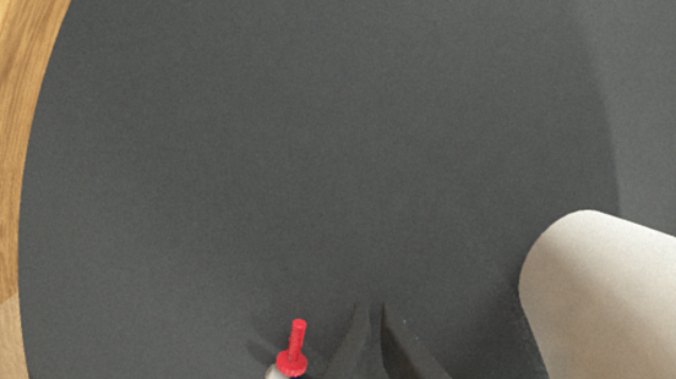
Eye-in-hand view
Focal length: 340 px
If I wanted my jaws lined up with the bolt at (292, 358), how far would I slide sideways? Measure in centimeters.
Should be 3.7 centimeters left.

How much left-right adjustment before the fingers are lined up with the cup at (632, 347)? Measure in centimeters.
About 5.7 centimeters right, I think.

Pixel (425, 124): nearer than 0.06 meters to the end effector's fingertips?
Nope

